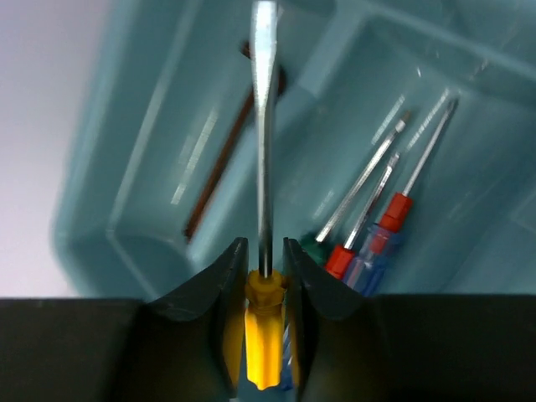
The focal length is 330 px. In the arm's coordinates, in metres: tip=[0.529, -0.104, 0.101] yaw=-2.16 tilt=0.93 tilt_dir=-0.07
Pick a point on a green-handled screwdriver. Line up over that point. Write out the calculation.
Green-handled screwdriver: at (314, 243)
Spot straight below the gripper: (334, 223)
Error right in the image ≈ -0.014 m
Error up in the image ≈ -0.014 m
Image right, in the arm's axes = (cos(yaw), sin(yaw)) = (cos(-2.16), sin(-2.16)) = (-0.556, -0.831)
Image up, in the arm's axes = (-sin(yaw), cos(yaw)) = (0.831, -0.556)
Move = error right · image right + error up · image up = -0.014 · (-0.556, -0.831) + (-0.014) · (0.831, -0.556) = (-0.004, 0.019) m
Target = tip + move = (0.529, -0.104) + (-0.004, 0.019) = (0.525, -0.085) m
Distance to move = √((-0.004)² + 0.019²) = 0.019 m
Lined up to begin with (within 0.02 m)? 0.019 < 0.02, so yes
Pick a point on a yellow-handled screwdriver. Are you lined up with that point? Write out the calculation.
Yellow-handled screwdriver: at (264, 335)
Spot straight below the gripper: (334, 223)
Error right in the image ≈ 0.016 m, after correcting for the viewing angle (in raw pixels, the point is left of the landing spot)
Error up in the image ≈ -0.028 m
Image right, in the arm's axes = (cos(yaw), sin(yaw)) = (cos(-2.16), sin(-2.16)) = (-0.556, -0.831)
Image up, in the arm's axes = (-sin(yaw), cos(yaw)) = (0.831, -0.556)
Move = error right · image right + error up · image up = 0.016 · (-0.556, -0.831) + (-0.028) · (0.831, -0.556) = (-0.032, 0.002) m
Target = tip + move = (0.529, -0.104) + (-0.032, 0.002) = (0.497, -0.102) m
Distance to move = √((-0.032)² + 0.002²) = 0.032 m
Lined up (within 0.02 m)? 0.032 ≥ 0.02, so no
